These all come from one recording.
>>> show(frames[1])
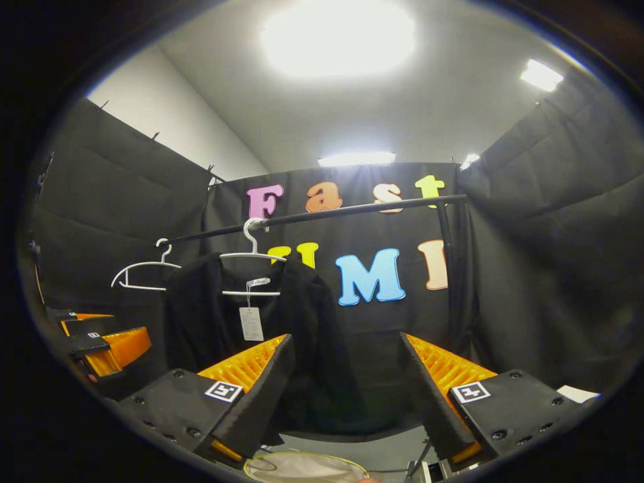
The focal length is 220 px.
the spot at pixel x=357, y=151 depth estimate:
9 feet.
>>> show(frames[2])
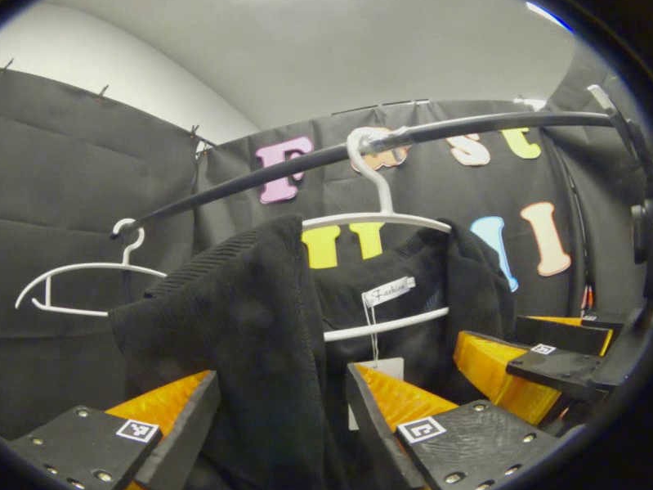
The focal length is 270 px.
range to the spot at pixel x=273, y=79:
6 feet.
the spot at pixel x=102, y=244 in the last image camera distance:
2 feet.
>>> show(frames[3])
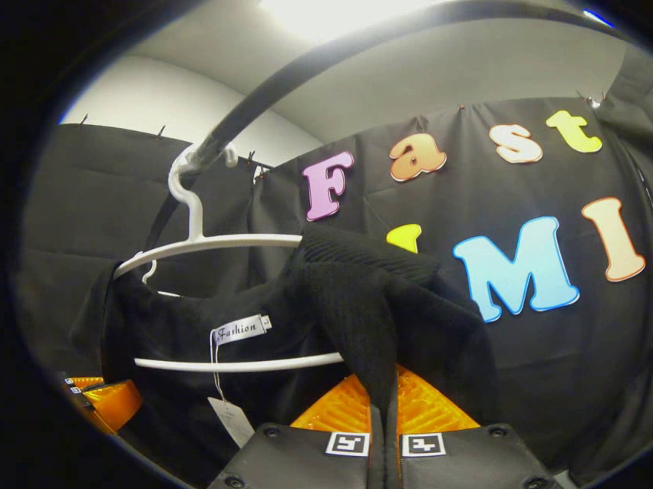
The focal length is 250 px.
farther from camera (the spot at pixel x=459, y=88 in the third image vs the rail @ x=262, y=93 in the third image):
The spot at pixel x=459, y=88 in the third image.
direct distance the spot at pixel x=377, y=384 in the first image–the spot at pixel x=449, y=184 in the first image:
5 feet.
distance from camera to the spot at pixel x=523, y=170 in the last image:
2 feet.
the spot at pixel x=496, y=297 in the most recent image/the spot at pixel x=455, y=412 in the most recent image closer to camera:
The spot at pixel x=455, y=412 in the most recent image.
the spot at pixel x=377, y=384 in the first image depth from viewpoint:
3 feet.
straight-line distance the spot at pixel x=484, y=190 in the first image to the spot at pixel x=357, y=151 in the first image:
7 feet.
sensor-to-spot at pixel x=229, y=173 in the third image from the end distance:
8 feet.
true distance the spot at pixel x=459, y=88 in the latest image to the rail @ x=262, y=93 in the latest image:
8 feet.
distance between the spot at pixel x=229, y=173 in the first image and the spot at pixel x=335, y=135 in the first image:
4 feet.
